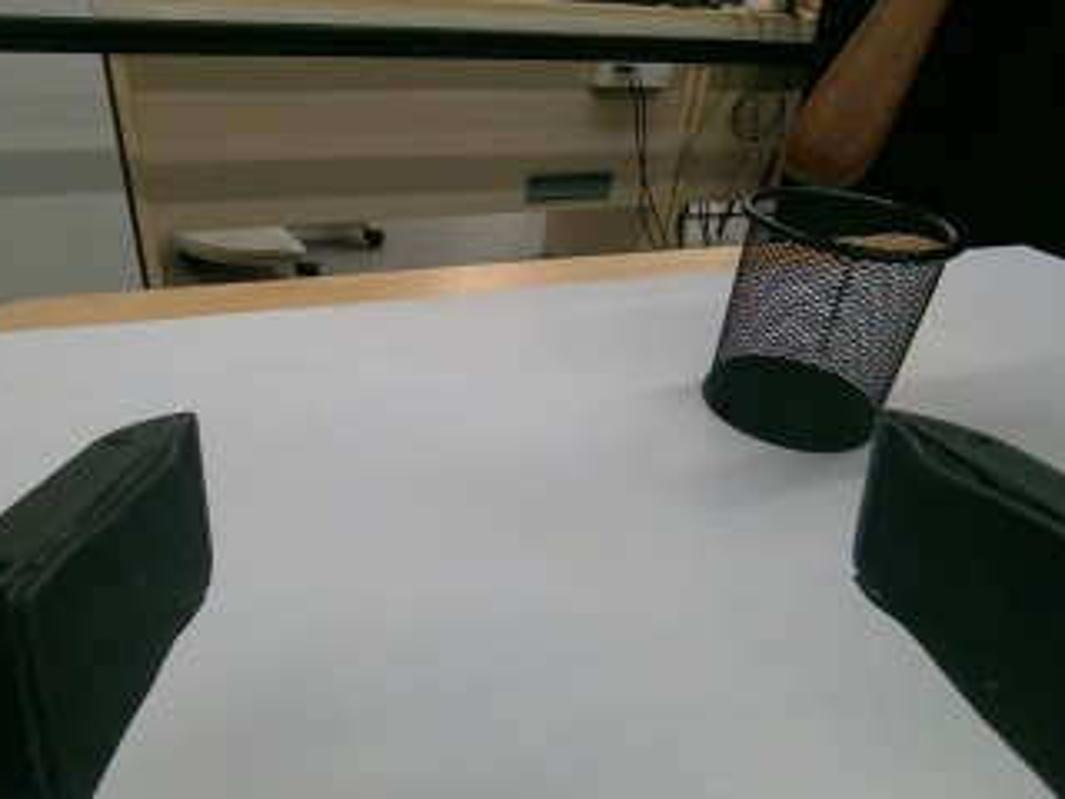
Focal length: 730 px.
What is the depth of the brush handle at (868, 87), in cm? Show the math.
Actual size ≈ 2.6 cm
Endpoints: (833, 67), (899, 106)
Apparent size = √((899 - 833)² + (106 - 67)²) = 77 px
Distance from the camera = focal length · actual size / apparent size = 730 · 2.6 / 77 = 24.6 cm
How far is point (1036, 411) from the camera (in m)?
0.373
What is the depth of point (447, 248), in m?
2.246
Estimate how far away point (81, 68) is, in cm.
116.9
